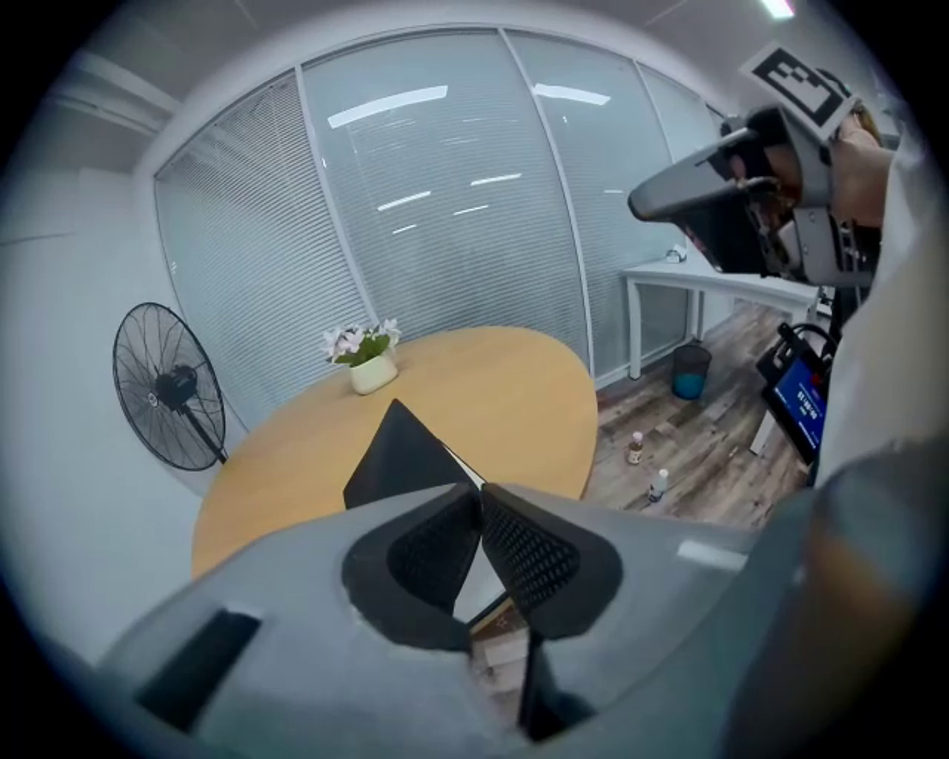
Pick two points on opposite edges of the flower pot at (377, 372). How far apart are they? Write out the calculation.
Physical size ≈ 12.6 cm
Opposite edges: (351, 384), (394, 365)
Size in the image = √((394 − 351)² + (384 − 365)²) = 47 px
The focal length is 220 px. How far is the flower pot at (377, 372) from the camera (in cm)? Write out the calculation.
Depth = focal length × physical size / size in the image = 220 × 12.6 / 47 = 59.0 cm
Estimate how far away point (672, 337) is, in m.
1.46
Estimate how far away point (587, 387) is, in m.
0.33
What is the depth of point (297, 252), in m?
0.78
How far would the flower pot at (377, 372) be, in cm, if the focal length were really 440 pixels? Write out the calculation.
Depth = focal length × physical size / size in the image = 440 × 12.6 / 47 = 118.0 cm
